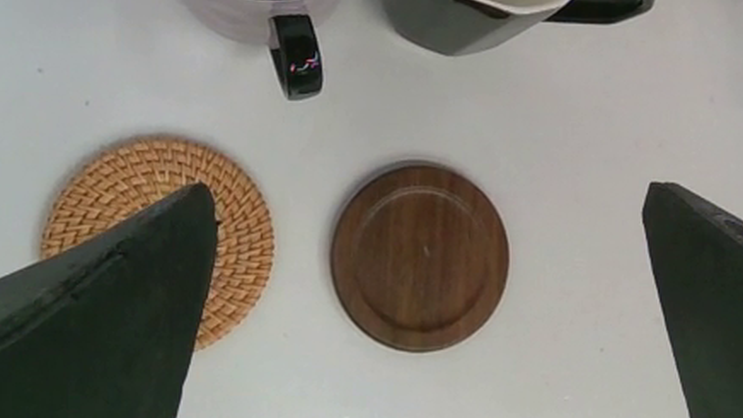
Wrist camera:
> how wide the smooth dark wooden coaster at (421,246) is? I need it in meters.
0.089 m
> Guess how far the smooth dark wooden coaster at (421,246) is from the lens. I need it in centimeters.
36.2 cm
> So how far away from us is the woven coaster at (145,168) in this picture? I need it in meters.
0.336 m
